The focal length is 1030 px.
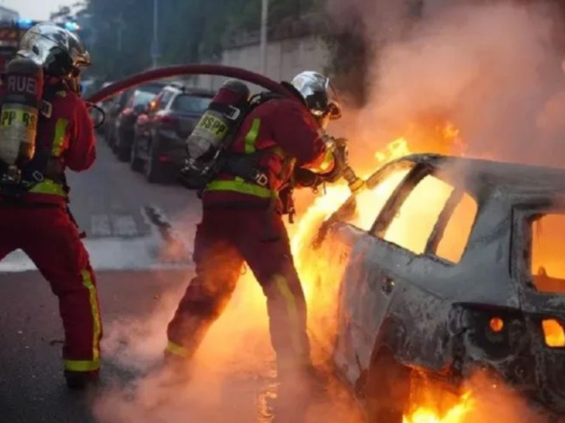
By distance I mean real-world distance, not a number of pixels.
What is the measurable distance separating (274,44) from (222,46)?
399 inches

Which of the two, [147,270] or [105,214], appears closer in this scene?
[147,270]

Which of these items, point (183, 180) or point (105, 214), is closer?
point (183, 180)

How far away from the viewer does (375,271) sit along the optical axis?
488 cm

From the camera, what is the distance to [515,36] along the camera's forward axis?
10497 mm

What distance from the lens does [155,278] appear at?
9475 mm

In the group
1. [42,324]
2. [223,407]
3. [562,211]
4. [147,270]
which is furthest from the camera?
[147,270]

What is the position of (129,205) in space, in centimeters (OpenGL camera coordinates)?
(-225, 9, -1523)

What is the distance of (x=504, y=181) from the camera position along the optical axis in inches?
176

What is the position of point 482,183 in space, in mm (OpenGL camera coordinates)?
(867, 123, -4471)

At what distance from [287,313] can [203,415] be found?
71 centimetres

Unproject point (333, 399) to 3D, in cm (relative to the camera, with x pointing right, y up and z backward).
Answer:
(28, -103, -564)

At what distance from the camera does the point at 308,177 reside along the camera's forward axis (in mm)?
6264

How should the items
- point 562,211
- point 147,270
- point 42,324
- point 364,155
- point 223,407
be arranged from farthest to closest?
point 364,155 > point 147,270 > point 42,324 > point 223,407 > point 562,211

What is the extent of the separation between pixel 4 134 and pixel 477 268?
101 inches

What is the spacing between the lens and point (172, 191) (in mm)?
17413

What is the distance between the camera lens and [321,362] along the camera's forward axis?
617 centimetres

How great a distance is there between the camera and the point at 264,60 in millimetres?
26273

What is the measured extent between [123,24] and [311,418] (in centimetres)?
5766

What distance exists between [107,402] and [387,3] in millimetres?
10083

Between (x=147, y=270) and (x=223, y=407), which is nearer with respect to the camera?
(x=223, y=407)

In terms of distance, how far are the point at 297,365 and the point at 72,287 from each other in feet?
4.24

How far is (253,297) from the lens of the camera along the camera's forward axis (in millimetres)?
8097
